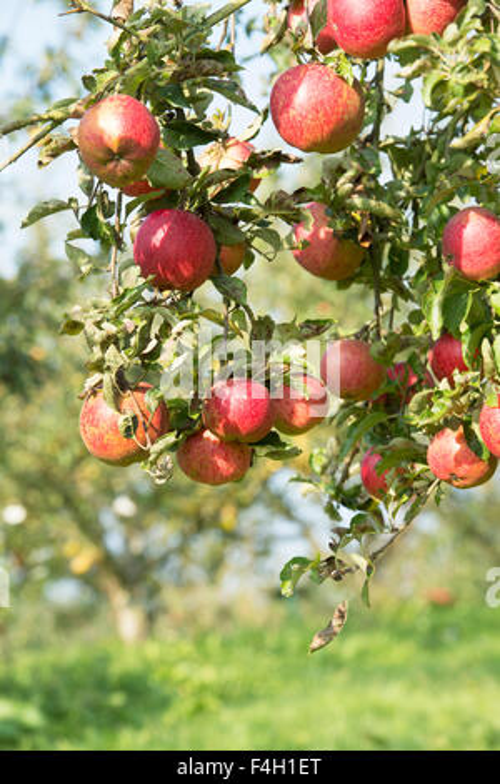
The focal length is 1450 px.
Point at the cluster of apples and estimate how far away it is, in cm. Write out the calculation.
Pixel: (217, 431)
Opposite edges: (82, 437), (327, 412)
Size in the image = sqrt((327 - 82)^2 + (437 - 412)^2) = 246 px
Actual size: about 21.4 cm
Depth = focal length * actual size / size in the image = 1450 * 21.4 / 246 = 126.1 cm
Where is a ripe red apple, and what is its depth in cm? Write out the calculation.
Pixel: (119, 139)
Opposite edges: (117, 95), (120, 187)
Size in the image = sqrt((120 - 117)^2 + (187 - 95)^2) = 92 px
Actual size: about 7.4 cm
Depth = focal length * actual size / size in the image = 1450 * 7.4 / 92 = 116.6 cm
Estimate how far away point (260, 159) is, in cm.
129.3
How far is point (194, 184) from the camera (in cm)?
125.8
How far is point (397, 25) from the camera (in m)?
1.29
